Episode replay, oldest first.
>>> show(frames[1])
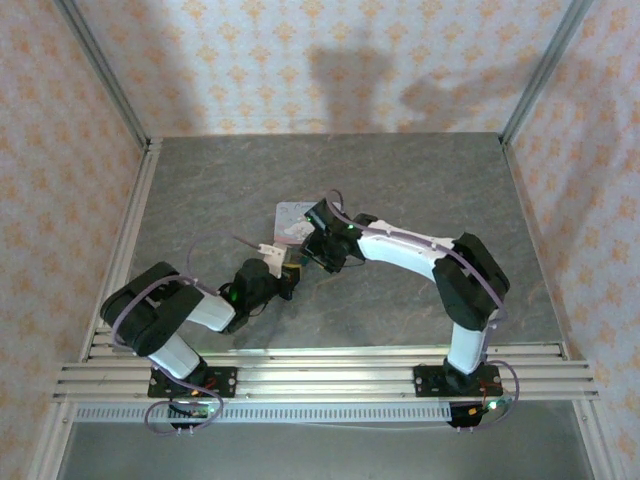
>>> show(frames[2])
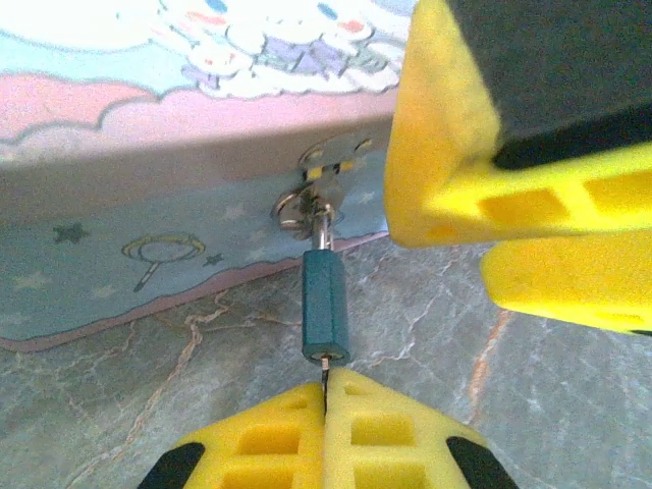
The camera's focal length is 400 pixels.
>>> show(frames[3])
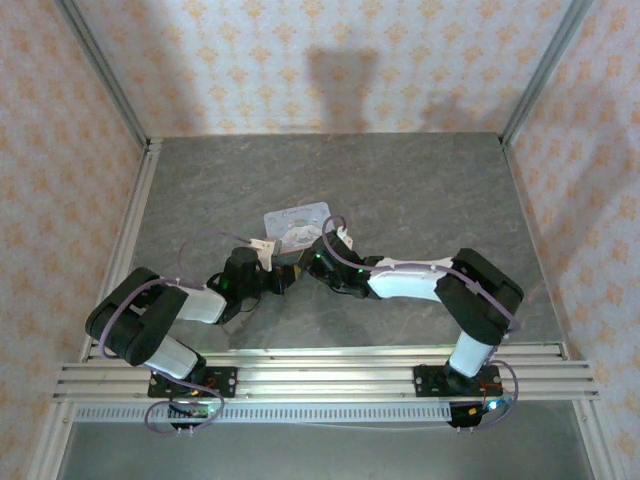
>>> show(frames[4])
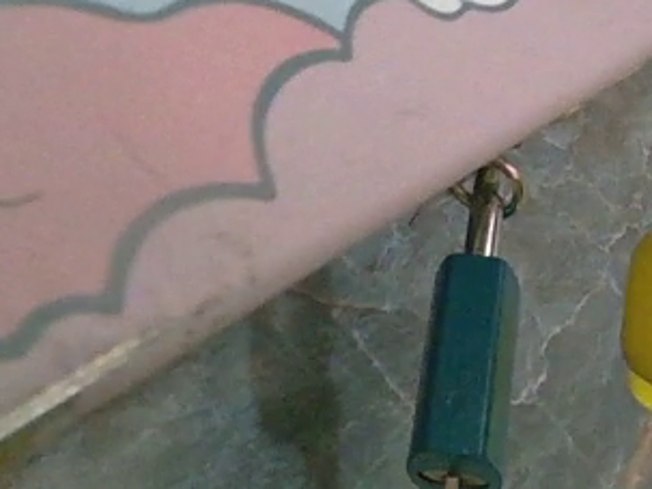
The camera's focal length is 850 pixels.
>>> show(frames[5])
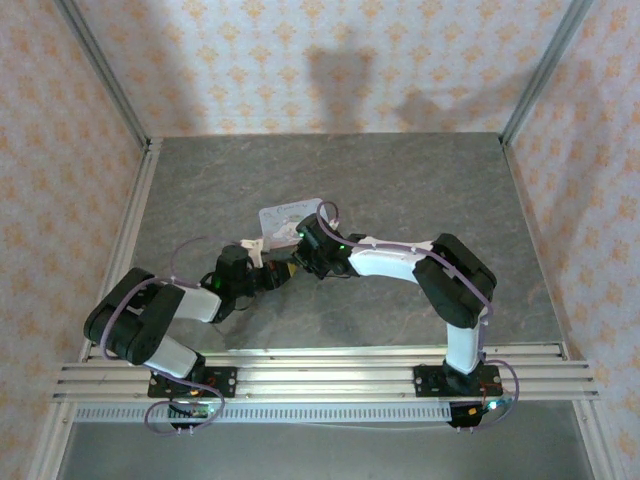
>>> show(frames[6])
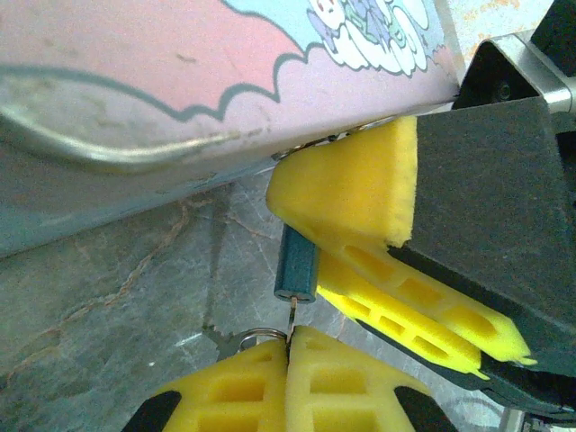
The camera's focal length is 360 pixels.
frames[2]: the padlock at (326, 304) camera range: 93 millimeters.
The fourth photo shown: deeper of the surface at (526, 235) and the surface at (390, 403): The surface at (526, 235).
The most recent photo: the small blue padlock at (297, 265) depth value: 90 millimeters.
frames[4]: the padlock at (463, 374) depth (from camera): 93 millimeters.
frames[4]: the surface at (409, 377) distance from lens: 143 millimeters.
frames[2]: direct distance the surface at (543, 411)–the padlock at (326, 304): 117 millimeters.
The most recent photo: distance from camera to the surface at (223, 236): 136 millimeters.
